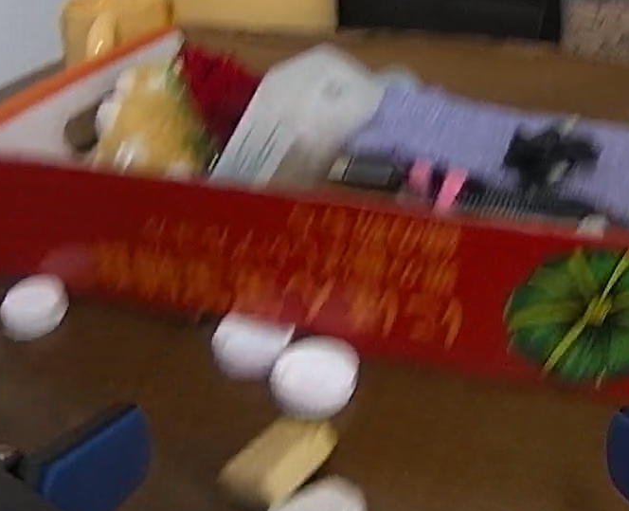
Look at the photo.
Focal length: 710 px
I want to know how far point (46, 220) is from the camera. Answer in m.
Roughly 0.289 m.
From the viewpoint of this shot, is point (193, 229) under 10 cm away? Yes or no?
No.
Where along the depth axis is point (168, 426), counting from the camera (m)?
Roughly 0.245 m.
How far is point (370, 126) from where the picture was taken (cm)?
Roughly 31.1 cm.
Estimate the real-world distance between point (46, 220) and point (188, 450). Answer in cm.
Roughly 12.2 cm.
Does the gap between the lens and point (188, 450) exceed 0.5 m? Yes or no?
No.
